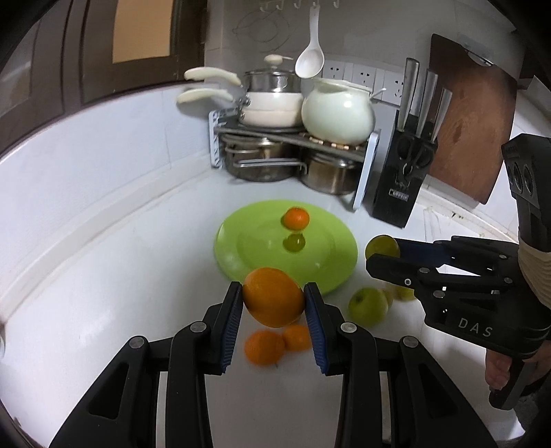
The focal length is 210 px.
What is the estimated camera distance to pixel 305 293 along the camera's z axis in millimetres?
115

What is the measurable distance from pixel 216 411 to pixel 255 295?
0.518 feet

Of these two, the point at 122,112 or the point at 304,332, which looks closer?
the point at 304,332

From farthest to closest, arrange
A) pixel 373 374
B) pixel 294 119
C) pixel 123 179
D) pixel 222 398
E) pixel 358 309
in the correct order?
pixel 294 119, pixel 123 179, pixel 358 309, pixel 222 398, pixel 373 374

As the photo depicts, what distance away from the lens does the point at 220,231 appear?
331mm

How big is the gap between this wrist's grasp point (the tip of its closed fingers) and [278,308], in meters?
0.03

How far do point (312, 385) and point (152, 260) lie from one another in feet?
0.95

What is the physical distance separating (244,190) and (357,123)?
28.8cm

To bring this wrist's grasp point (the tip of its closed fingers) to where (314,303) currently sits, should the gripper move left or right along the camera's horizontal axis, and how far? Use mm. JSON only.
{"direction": "right", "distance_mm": 21}

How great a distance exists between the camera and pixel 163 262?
29.8 centimetres

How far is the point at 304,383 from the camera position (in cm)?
18.0

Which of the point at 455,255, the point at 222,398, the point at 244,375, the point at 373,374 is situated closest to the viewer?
the point at 373,374

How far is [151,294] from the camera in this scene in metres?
0.25

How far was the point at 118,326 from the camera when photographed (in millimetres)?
204

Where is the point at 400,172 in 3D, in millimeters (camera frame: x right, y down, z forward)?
(246, -118, 344)

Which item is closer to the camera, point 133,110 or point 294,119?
point 133,110

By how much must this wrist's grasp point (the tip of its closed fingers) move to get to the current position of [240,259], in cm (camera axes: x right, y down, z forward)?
(-4.6, 0.2, 17.1)

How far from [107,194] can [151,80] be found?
292mm

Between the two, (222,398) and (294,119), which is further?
(294,119)

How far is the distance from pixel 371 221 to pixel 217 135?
1.419ft

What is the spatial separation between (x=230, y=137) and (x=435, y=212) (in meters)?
0.58

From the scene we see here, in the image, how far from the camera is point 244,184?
19.87 inches

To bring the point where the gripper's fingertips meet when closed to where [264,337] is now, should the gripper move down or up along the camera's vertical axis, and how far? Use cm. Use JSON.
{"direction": "down", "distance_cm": 6.7}

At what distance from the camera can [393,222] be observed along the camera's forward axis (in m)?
0.40

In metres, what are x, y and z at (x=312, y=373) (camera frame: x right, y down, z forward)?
(0.042, 0.150, 0.189)

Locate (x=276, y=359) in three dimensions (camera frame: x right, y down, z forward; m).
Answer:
(0.003, 0.124, 0.184)

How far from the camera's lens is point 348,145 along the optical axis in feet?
1.24
